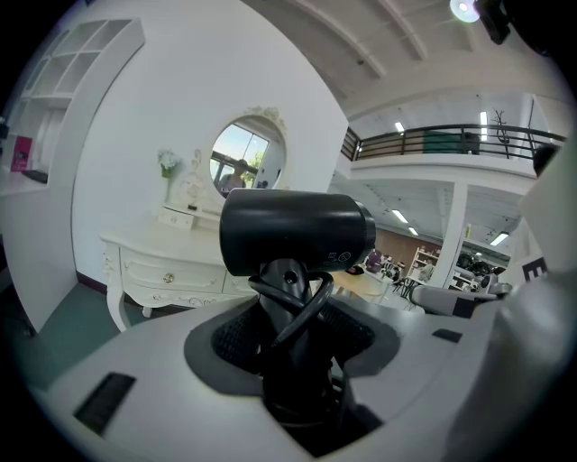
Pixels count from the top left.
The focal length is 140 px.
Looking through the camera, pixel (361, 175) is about 309.5 centimeters away.
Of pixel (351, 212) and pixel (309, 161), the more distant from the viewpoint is pixel (309, 161).
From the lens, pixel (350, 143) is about 313.9 centimeters away.
